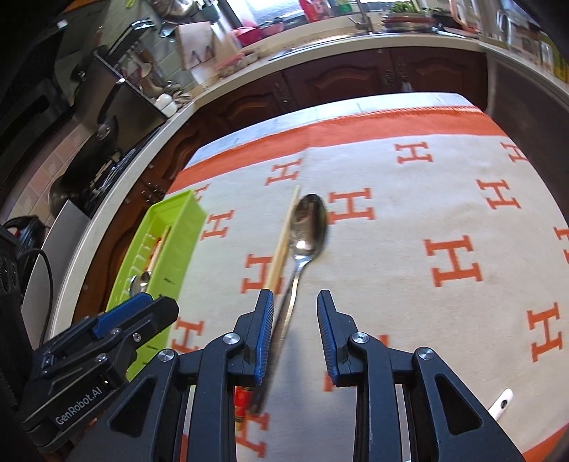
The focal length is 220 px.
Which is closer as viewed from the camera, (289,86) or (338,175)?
(338,175)

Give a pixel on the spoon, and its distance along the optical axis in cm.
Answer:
(308, 227), 19.8 cm

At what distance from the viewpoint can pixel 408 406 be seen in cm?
5.6

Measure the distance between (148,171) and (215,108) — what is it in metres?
0.379

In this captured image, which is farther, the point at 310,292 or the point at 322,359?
the point at 310,292

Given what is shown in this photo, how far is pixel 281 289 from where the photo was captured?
191 millimetres

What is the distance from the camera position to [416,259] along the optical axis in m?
0.160

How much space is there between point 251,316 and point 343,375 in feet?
0.162

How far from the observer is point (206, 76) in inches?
29.41

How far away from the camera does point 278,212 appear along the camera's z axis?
248 millimetres

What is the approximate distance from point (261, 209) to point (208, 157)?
286 mm

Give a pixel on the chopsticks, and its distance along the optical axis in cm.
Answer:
(282, 242), 22.1 cm

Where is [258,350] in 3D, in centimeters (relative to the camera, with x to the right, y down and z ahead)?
(-1.4, 4.1, 7.5)

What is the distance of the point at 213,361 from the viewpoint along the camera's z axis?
0.212 ft

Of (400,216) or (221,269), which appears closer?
(400,216)

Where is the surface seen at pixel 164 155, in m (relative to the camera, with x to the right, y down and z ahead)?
(-0.398, -0.268, 0.543)

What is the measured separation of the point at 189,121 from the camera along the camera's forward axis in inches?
24.77

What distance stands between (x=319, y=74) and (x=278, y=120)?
1.096 ft

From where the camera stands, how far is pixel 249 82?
1.921 feet
